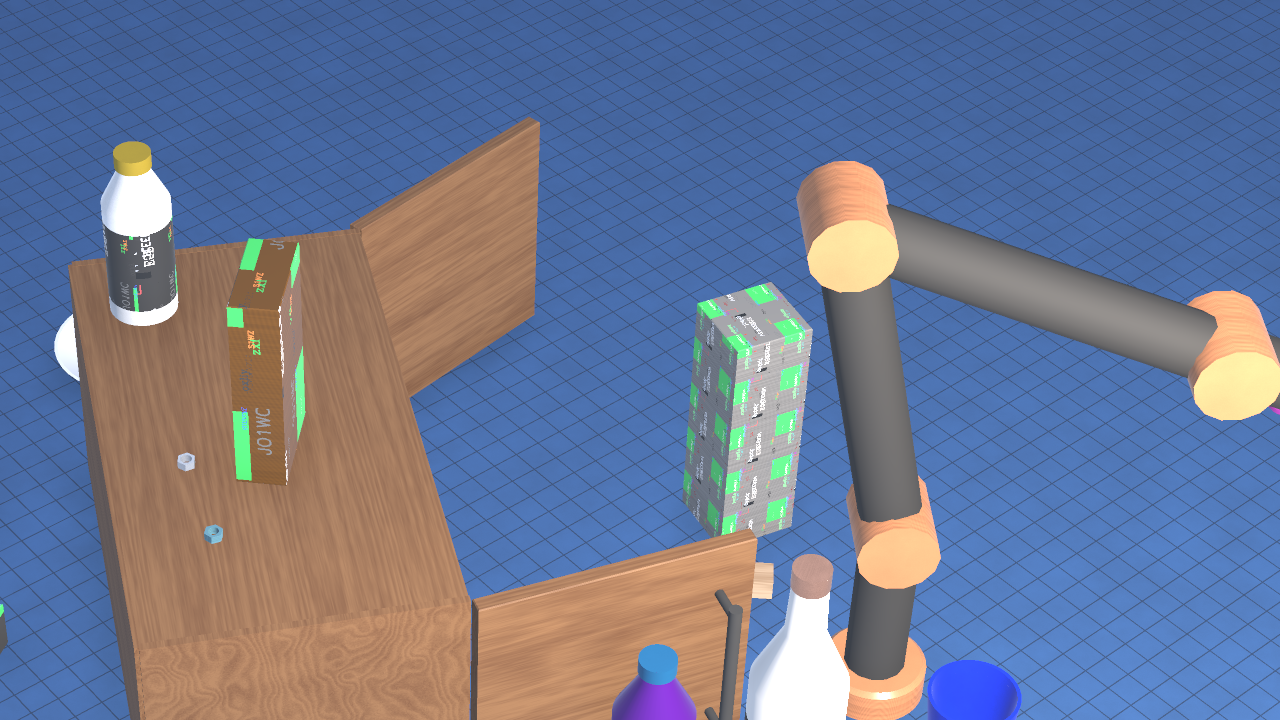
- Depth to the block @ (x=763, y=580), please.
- about 8.1 feet
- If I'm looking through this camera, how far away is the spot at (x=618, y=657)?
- about 7.3 feet
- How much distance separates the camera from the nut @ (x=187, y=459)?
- about 7.4 feet
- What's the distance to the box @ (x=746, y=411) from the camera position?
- about 8.0 feet
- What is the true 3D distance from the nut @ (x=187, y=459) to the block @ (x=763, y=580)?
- about 1.7 feet
